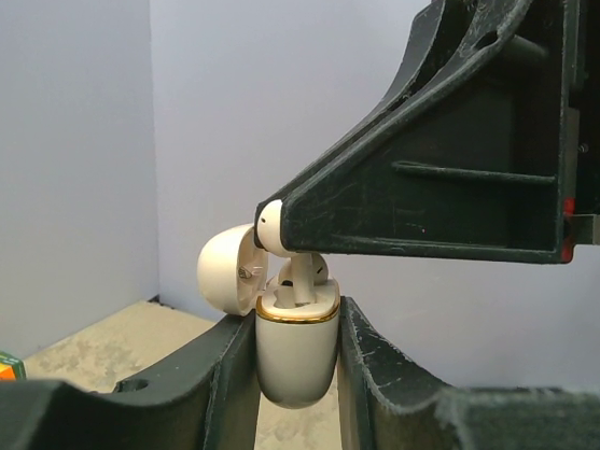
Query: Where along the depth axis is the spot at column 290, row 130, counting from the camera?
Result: The spot at column 290, row 130 sits about 72.0 cm away.
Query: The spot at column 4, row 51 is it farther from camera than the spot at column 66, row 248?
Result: No
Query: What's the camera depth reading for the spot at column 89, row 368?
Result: The camera is 65.6 cm from the spot at column 89, row 368.
